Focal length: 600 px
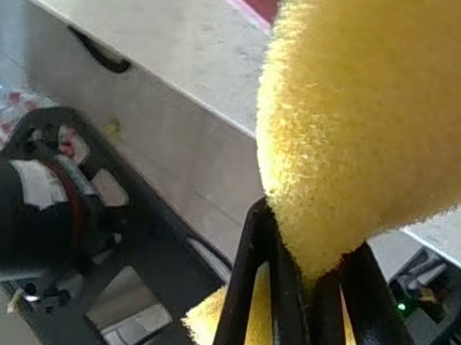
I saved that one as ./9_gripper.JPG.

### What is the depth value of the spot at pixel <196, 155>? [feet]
5.3 ft

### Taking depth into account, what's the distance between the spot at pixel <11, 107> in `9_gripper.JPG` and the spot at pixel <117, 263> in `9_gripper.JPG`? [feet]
5.1 ft

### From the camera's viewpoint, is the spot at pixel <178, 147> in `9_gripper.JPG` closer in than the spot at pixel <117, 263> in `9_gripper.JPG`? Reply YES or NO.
NO

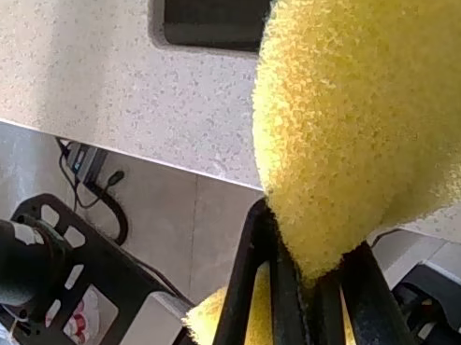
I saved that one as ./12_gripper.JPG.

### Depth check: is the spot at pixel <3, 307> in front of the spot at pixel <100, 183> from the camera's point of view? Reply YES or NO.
YES

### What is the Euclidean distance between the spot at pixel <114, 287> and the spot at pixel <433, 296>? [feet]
2.2 ft

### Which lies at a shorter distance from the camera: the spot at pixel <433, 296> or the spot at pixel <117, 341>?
The spot at pixel <117, 341>

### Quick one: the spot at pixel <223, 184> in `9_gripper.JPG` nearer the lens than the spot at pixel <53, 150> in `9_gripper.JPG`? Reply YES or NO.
NO

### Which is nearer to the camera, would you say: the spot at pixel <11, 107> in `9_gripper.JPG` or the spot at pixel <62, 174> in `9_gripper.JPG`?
The spot at pixel <62, 174> in `9_gripper.JPG`

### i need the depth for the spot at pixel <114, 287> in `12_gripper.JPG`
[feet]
2.0 ft

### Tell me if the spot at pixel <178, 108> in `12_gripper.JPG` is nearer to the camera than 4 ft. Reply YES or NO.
YES

